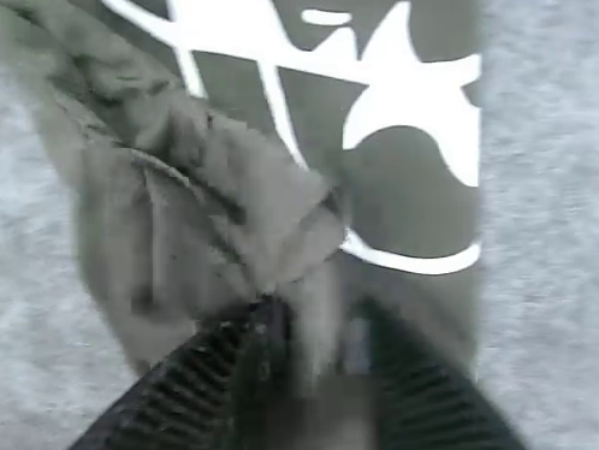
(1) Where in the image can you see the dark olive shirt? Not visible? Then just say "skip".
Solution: column 336, row 100
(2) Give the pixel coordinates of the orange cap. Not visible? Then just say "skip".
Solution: skip
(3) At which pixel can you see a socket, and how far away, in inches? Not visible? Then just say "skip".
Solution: skip
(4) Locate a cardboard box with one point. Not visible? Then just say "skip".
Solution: skip
